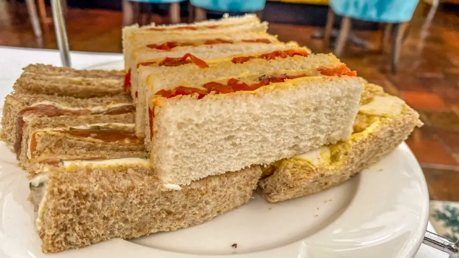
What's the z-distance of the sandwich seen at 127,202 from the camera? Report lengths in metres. 0.204 metres.
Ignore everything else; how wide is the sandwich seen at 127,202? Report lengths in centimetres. 3.1 centimetres.
